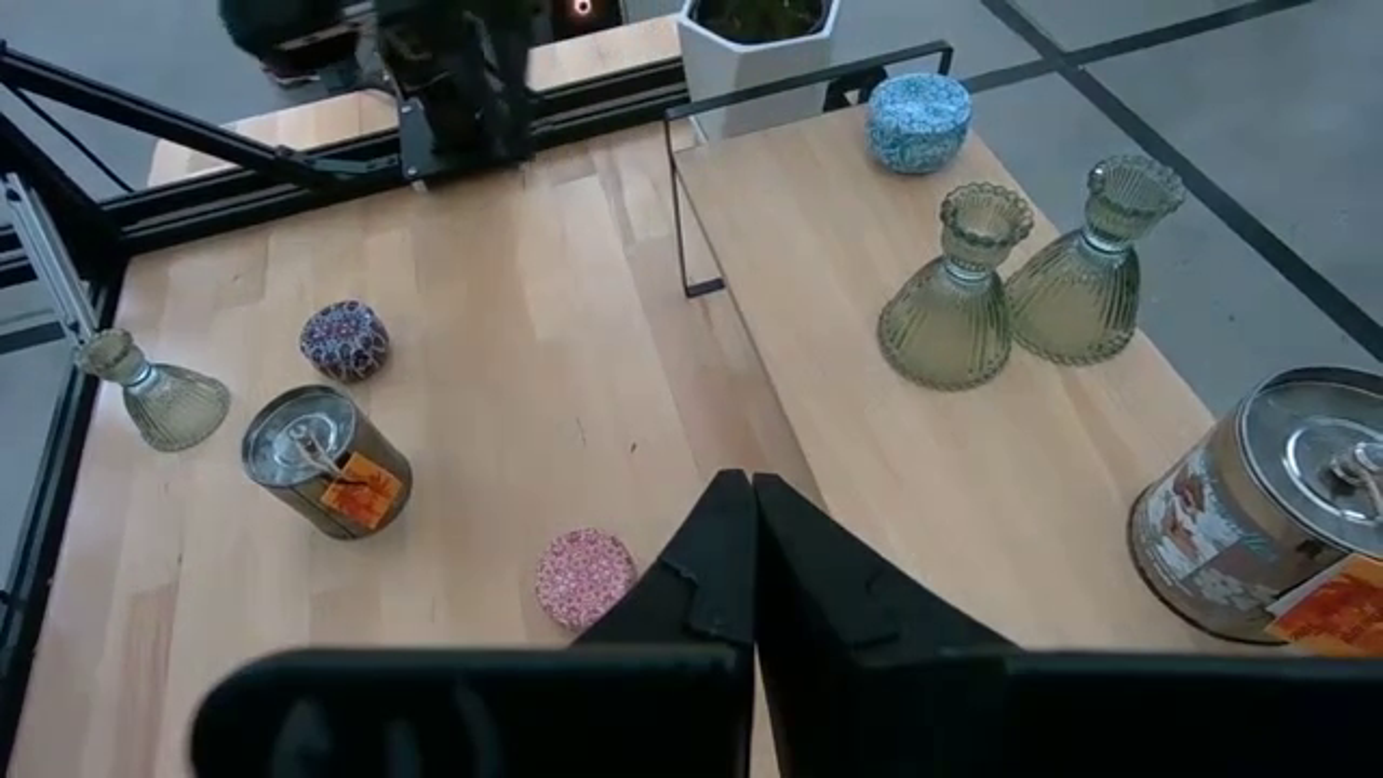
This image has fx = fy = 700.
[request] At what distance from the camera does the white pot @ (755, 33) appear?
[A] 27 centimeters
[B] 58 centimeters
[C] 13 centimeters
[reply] B
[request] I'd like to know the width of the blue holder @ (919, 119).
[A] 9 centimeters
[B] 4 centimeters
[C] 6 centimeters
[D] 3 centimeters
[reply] C
